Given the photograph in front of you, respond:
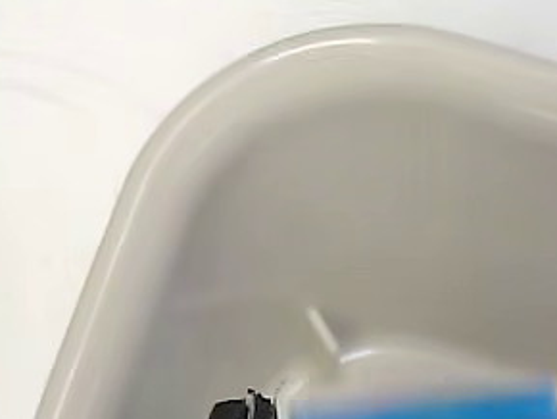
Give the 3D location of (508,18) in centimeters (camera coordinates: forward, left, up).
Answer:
(34.5, -6.0, 5.1)

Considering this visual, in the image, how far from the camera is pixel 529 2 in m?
0.35

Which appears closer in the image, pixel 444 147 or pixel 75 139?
pixel 444 147

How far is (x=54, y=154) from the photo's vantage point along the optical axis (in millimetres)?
327

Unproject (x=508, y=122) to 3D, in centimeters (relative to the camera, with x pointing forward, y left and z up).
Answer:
(22.4, -3.9, 1.5)

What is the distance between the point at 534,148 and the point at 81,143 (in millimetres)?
137

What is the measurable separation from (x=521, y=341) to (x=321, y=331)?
0.146ft

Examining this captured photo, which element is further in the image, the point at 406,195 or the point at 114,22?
the point at 114,22

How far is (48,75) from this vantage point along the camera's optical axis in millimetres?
337

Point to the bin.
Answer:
(139, 235)

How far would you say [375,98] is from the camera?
0.22 meters

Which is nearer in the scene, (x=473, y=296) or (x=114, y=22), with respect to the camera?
(x=473, y=296)

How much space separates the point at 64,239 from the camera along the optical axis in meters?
0.32

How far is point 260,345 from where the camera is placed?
287 mm

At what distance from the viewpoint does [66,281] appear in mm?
313

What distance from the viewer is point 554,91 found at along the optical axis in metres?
0.22

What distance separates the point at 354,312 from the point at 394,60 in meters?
0.09

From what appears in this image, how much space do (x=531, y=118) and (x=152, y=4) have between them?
0.15 m
